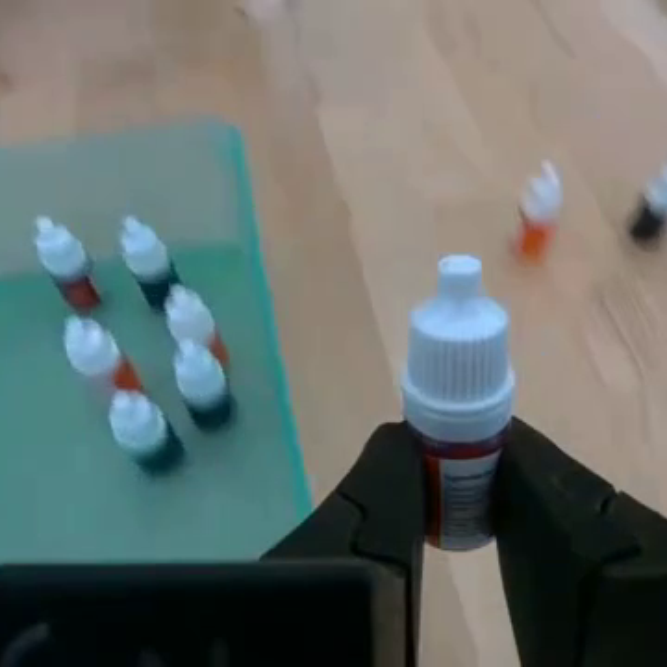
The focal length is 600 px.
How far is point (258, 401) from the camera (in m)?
0.261
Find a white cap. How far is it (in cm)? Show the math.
Position in the image: (456, 380)
Edge pixels: (458, 256), (458, 441)
Apparent span = 441 − 256 = 185 px
Physical span ≈ 2.8 cm
Distance = focal length × physical span ÷ apparent span = 600 × 2.8 ÷ 185 = 9.1 cm
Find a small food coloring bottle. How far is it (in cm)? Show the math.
Position in the image: (143, 434)
Edge pixels: (124, 450), (161, 414)
Apparent span = √((161 − 124)² + (450 − 414)²) = 52 px
Physical span ≈ 1.9 cm
Distance = focal length × physical span ÷ apparent span = 600 × 1.9 ÷ 52 = 21.9 cm
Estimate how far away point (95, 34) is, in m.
0.398
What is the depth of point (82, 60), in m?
0.384
